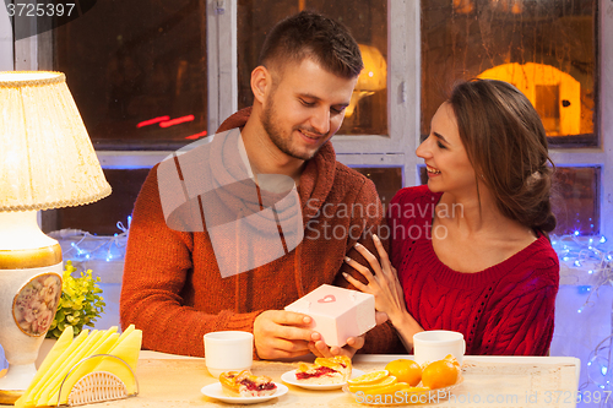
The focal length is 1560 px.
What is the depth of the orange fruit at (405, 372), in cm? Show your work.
Edge pixels: (384, 368), (421, 368)
Physical size ≈ 5.8 cm
Size in pixels = 421 - 384 = 37 px
Distance from the camera = focal length × physical size / size in pixels = 1560 × 5.8 / 37 = 244.5 cm
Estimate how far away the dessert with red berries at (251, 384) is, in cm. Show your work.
Edge pixels: (221, 384), (273, 382)
Physical size ≈ 8.2 cm
Size in pixels = √((273 - 221)² + (384 - 382)²) = 52 px
Distance from the camera = focal length × physical size / size in pixels = 1560 × 8.2 / 52 = 246.0 cm
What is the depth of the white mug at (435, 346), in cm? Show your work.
Edge pixels: (413, 347), (465, 347)
Physical size ≈ 8.5 cm
Size in pixels = 465 - 413 = 52 px
Distance from the camera = focal length × physical size / size in pixels = 1560 × 8.5 / 52 = 255.0 cm
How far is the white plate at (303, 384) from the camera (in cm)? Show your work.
Edge pixels: (281, 375), (363, 374)
Physical size ≈ 13.2 cm
Size in pixels = √((363 - 281)² + (375 - 374)²) = 82 px
Distance from the camera = focal length × physical size / size in pixels = 1560 × 13.2 / 82 = 251.1 cm
